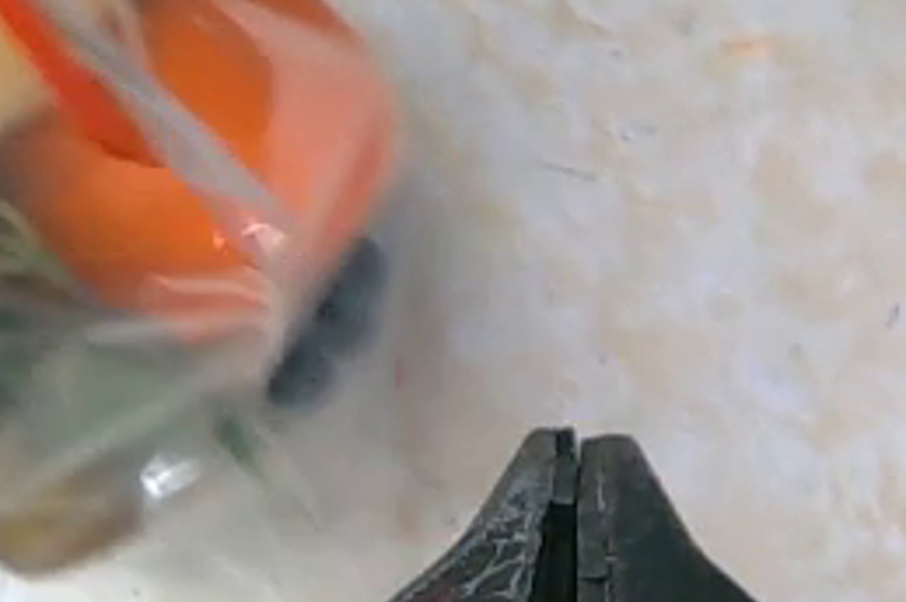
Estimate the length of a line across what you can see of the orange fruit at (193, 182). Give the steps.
Real size: about 6.7 cm
Edge pixels: (90, 289), (344, 29)
Apparent size = sqrt((344 - 90)^2 + (289 - 29)^2) = 363 px
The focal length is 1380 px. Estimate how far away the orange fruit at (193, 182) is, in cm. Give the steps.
Depth = focal length * real size / apparent size = 1380 * 6.7 / 363 = 25.5 cm
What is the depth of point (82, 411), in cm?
24.6
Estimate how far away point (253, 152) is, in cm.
22.3
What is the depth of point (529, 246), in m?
0.392
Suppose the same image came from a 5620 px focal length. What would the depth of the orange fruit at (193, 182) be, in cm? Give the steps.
Depth = focal length * real size / apparent size = 5620 * 6.7 / 363 = 103.7 cm
